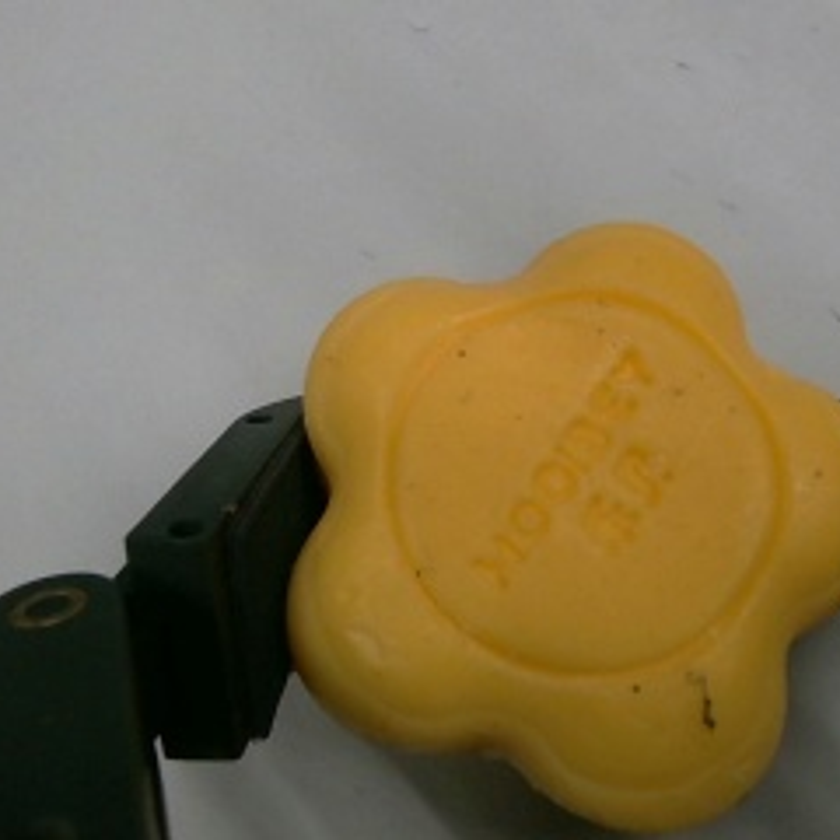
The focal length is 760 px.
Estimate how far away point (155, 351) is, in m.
0.115
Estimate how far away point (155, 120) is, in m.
0.130
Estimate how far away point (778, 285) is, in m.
0.120
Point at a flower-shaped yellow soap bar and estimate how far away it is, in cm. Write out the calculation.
Location: (607, 516)
Endpoints: (307, 403), (837, 605)
Size in the image = √((837 - 307)² + (605 - 403)²) = 567 px
Actual size ≈ 5.3 cm
Distance = focal length × actual size / size in the image = 760 × 5.3 / 567 = 7.1 cm
